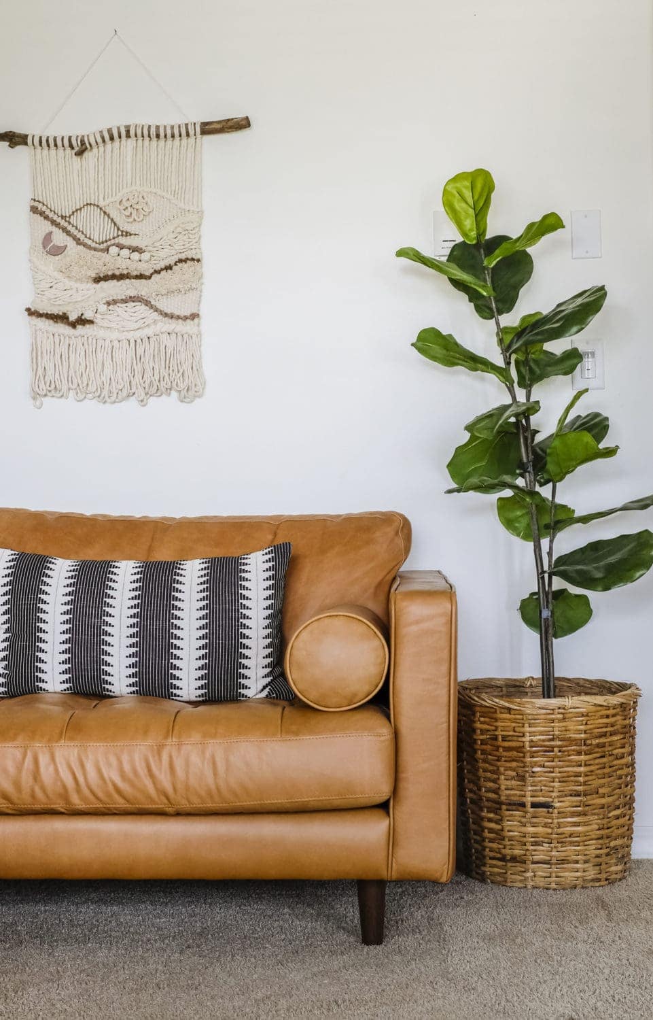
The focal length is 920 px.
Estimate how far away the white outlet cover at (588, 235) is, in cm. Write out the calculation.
Opposite edges: (585, 210), (586, 259)
Physical size ≈ 13.3 cm
Size in the image = √((586 − 585)² + (259 − 210)²) = 49 px
Depth = focal length × physical size ÷ size in the image = 920 × 13.3 ÷ 49 = 249.7 cm
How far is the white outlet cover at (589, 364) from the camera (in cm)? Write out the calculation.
Opposite edges: (589, 339), (589, 390)
Physical size ≈ 13.9 cm
Size in the image = 390 − 339 = 51 px
Depth = focal length × physical size ÷ size in the image = 920 × 13.9 ÷ 51 = 250.7 cm
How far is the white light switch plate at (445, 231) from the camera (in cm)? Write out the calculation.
Opposite edges: (443, 210), (445, 259)
Physical size ≈ 13.6 cm
Size in the image = √((445 − 443)² + (259 − 210)²) = 49 px
Depth = focal length × physical size ÷ size in the image = 920 × 13.6 ÷ 49 = 255.3 cm
